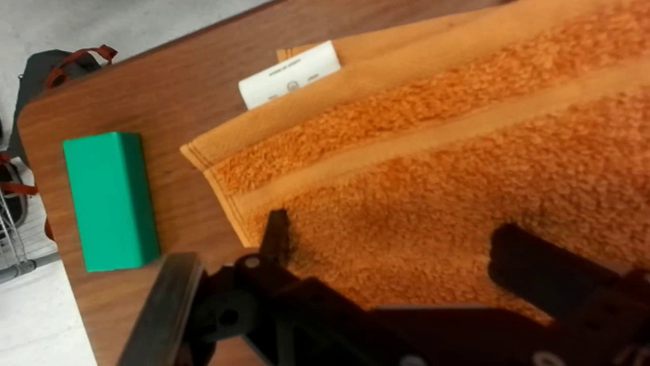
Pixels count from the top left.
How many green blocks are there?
There is one green block.
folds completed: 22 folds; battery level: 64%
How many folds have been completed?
22 folds have been completed.
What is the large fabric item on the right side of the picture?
It is an orange towel.
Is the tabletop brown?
Yes, the tabletop is brown.
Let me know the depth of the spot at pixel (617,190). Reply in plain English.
13.8 cm from the camera.
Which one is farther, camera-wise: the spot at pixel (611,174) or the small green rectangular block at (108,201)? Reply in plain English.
The small green rectangular block at (108,201) is the more distant one.
